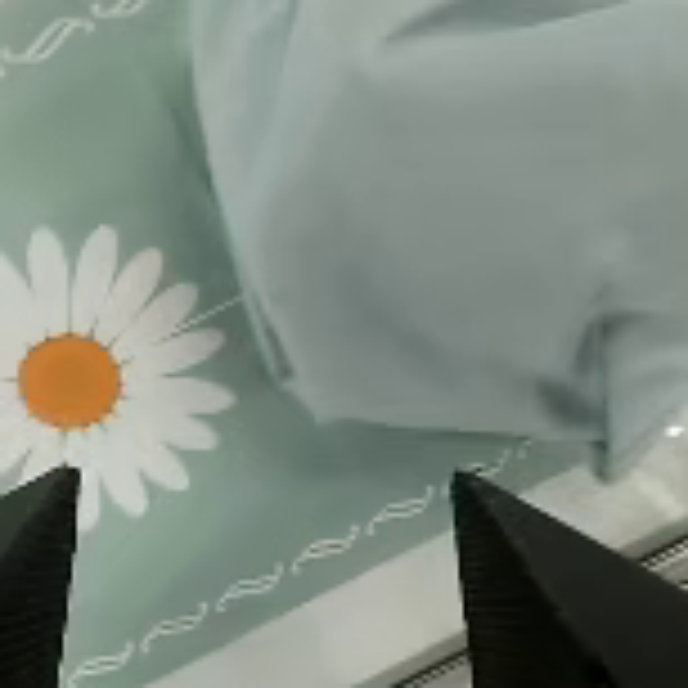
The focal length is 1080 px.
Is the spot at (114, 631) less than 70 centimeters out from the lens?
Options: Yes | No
Yes
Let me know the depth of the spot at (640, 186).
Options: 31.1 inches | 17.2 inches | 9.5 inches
17.2 inches
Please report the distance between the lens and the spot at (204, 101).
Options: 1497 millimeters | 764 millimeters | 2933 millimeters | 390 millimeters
390 millimeters
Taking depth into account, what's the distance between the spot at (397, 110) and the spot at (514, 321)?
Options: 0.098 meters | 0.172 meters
0.098 meters
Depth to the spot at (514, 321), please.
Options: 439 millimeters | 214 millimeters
439 millimeters
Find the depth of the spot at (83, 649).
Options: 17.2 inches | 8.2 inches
17.2 inches
